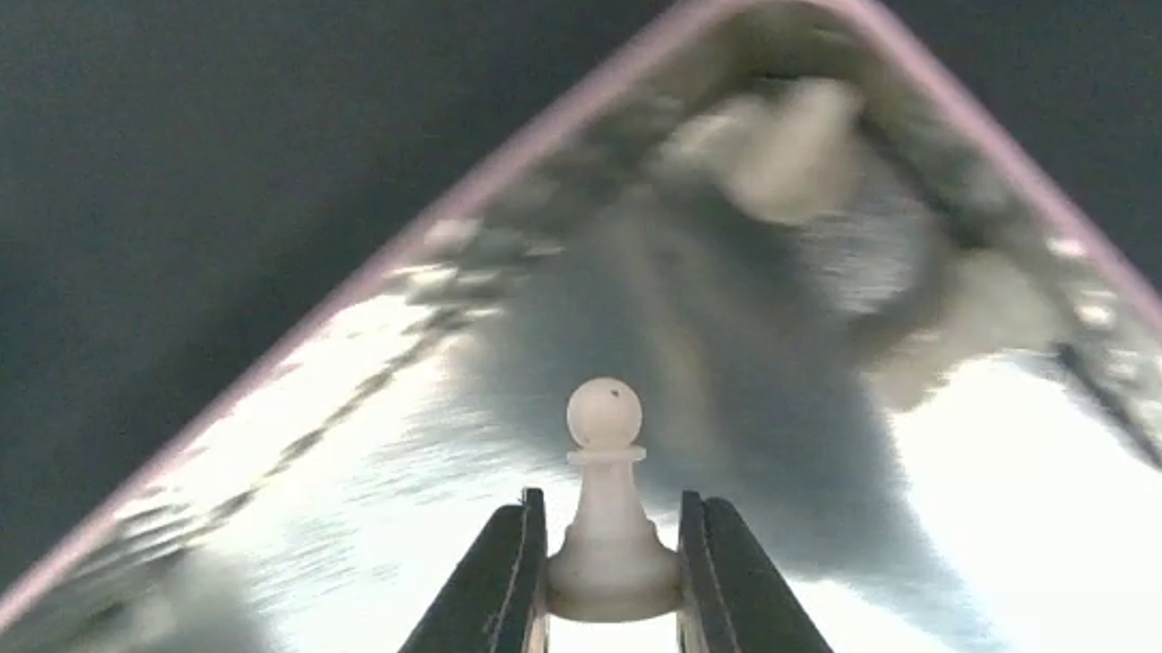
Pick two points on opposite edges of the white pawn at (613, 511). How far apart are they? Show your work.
True size ≈ 2.6 cm
Endpoints: (613, 380), (613, 621)
Apparent size = 621 − 380 = 241 px
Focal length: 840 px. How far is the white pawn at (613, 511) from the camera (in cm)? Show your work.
Depth = focal length × true size / apparent size = 840 × 2.6 / 241 = 9.1 cm
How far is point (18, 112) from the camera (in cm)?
16.6
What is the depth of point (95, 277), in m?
0.161
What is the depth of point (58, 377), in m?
0.162
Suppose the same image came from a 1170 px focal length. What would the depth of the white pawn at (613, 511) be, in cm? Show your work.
Depth = focal length × true size / apparent size = 1170 × 2.6 / 241 = 12.6 cm
